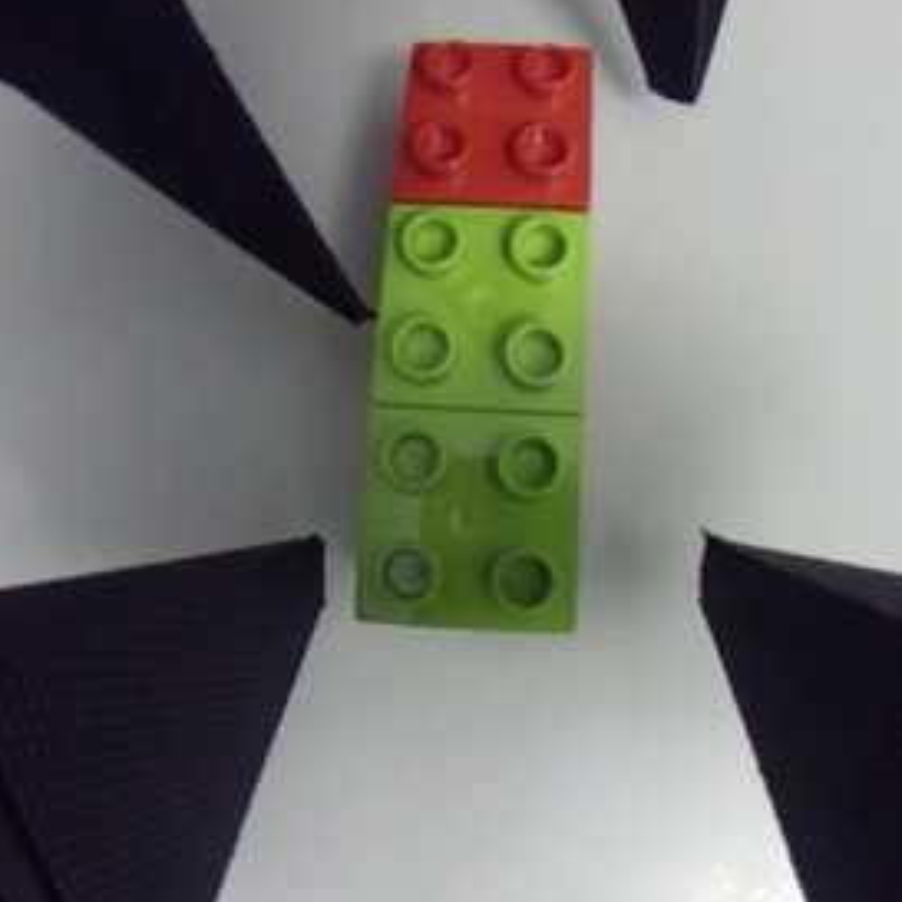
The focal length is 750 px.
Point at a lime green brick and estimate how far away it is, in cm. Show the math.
Position in the image: (480, 332)
Opposite edges: (380, 302), (581, 313)
Span in pixels = sqrt((581 - 380)**2 + (313 - 302)**2) = 201 px
Actual span ~ 3.0 cm
Distance = focal length * actual span / span in pixels = 750 * 3.0 / 201 = 11.2 cm
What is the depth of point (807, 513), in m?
0.132
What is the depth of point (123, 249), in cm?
14.0
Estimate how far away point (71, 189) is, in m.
0.144
